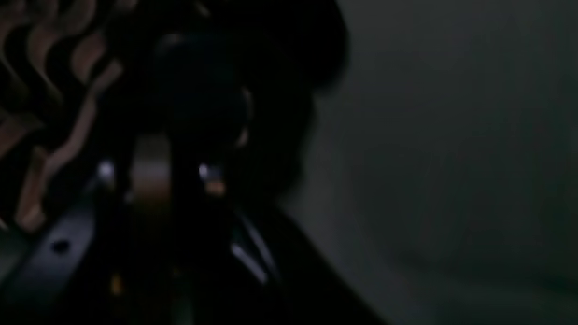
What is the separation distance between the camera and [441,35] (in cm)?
33.2

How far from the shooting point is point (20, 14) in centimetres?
29.2

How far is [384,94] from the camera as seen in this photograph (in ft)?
1.023

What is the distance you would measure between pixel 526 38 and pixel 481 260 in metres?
0.139

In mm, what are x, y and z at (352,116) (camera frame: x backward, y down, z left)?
(-304, -25, -33)

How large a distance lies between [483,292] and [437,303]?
2.4cm

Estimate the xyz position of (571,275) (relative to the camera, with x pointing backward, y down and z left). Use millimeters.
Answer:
(-288, 57, -137)

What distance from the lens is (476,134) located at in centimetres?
31.0

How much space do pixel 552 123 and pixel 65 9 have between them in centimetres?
28.6

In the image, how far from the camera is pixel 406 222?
0.285 m

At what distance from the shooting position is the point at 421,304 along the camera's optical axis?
270mm

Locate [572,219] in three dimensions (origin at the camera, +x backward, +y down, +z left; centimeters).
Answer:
(-30.0, 3.0, -14.2)

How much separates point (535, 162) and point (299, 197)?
0.420ft

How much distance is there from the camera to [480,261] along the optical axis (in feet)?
0.928

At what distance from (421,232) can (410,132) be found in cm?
5.7

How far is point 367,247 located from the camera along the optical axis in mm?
276

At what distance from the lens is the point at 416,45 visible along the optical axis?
0.328 metres

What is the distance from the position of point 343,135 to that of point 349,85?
0.032 metres
